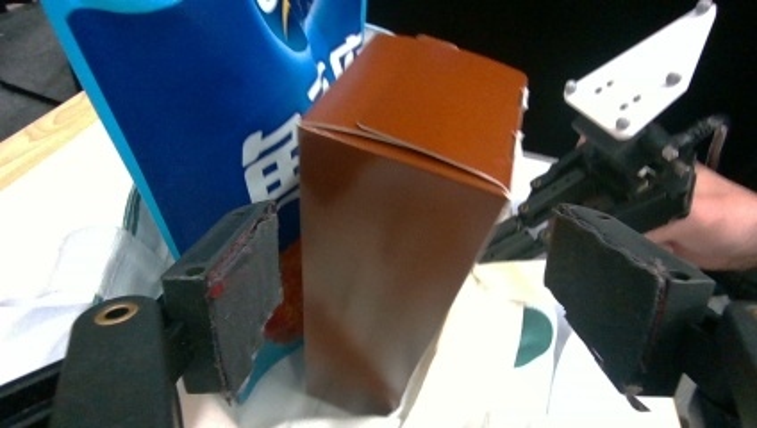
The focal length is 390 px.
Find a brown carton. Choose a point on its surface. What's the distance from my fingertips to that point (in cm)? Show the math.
Where the fingertips would meet: pixel (411, 240), depth: about 11.4 cm
Brown carton: pixel (377, 156), depth: about 9.4 cm
Ahead = object depth - fingertip depth = 9.4 - 11.4 = -2.0 cm
Right of the fingertips: about -1.0 cm
Down from the fingertips: about -2.2 cm
Distance = sqrt(ahead^2 + right^2 + down^2) = sqrt((-2.0)^2 + (-1.0)^2 + (-2.2)^2) = 3.1 cm
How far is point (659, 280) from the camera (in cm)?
6.7
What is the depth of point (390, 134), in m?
0.096
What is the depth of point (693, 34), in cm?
20.9
